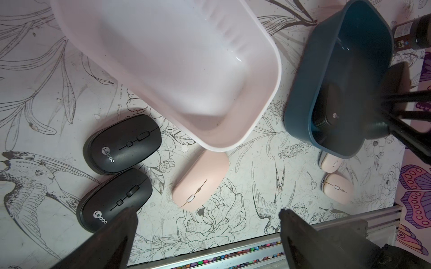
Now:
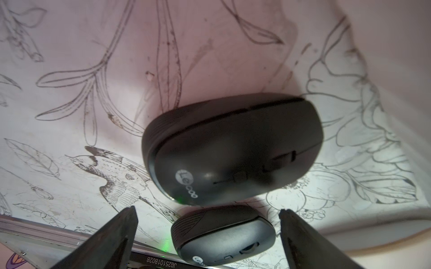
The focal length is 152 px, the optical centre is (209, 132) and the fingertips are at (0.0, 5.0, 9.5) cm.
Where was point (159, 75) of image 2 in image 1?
[63, 99]
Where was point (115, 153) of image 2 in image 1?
[29, 153]
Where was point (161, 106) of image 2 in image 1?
[65, 114]
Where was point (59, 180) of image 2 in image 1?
out of view
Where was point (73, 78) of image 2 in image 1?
[9, 106]
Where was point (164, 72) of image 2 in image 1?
[66, 97]
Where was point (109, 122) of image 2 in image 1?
[29, 128]
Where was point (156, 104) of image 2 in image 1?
[62, 113]
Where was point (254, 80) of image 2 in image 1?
[108, 96]
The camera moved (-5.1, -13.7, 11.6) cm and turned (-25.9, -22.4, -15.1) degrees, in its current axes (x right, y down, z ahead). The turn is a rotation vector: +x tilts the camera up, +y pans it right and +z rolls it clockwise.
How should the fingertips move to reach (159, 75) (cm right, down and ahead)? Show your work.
In image 1: (63, 99)
Lens distortion: small
With the camera's turn undone = (63, 99) rotated by (25.9, 22.4, 15.1) degrees = (149, 1)
Disparity in y = 1 − 75 = -74 px
Pixels from centre = 1 − 132 = -131 px
Depth = (focal length × move down − pixels from centre × move ahead) / disparity = (152 × (-13.7) − (-131) × 11.6) / (-74) = (-2082.4 − (-1519.6)) / (-74) = -562.8 / (-74) = 7.6 cm
Right of the camera ≈ -2.5 cm
Down from the camera ≈ -2.6 cm
From the fingertips = (right, down, depth) − fingertips = (-2.5, -2.6, 7.6) − (0.0, 5.0, 9.5) = (-2.5, -7.6, -1.9) cm
Between the fingers? no
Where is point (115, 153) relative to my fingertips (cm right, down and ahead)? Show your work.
In image 1: (29, 153)
Lens distortion: small
With the camera's turn undone = (29, 153) rotated by (25.9, 22.4, 15.1) degrees = (129, 54)
Disparity in y = 54 − 153 = -99 px
Pixels from centre = 54 − 132 = -78 px
Depth = (focal length × move down − pixels from centre × move ahead) / disparity = (152 × (-13.7) − (-78) × 11.6) / (-99) = (-2082.4 − (-904.8)) / (-99) = -1177.6 / (-99) = 11.9 cm
Right of the camera = (x − centre x) × depth / focal length = (115 − 209) × 11.9 / 152 = -7.4 cm
Down from the camera = (y − centre y) × depth / focal length = (153 − 132) × 11.9 / 152 = 1.6 cm
From the fingertips = (right, down, depth) − fingertips = (-7.4, 1.6, 11.9) − (0.0, 5.0, 9.5) = (-7.4, -3.4, 2.4) cm
Between the fingers? no
